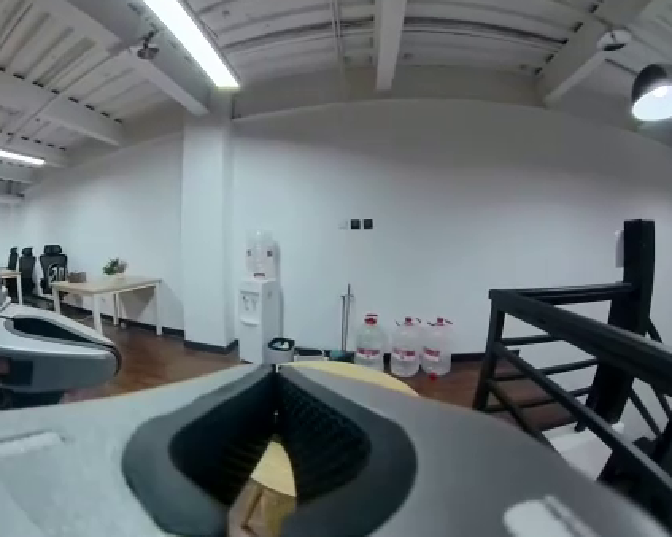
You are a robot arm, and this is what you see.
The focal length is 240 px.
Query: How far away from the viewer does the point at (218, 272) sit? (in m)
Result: Estimated at 2.07 meters.
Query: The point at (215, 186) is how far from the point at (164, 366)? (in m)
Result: My estimate is 1.78 meters.
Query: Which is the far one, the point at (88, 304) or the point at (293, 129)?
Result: The farther one is the point at (88, 304).
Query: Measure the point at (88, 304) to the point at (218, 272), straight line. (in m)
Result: Around 2.80 meters.
